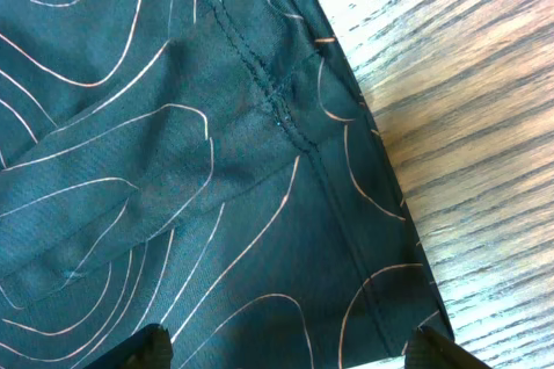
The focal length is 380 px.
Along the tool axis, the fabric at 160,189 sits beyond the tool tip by 5 cm.
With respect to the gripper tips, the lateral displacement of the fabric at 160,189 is 4 cm to the left.
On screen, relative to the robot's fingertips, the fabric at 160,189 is higher.
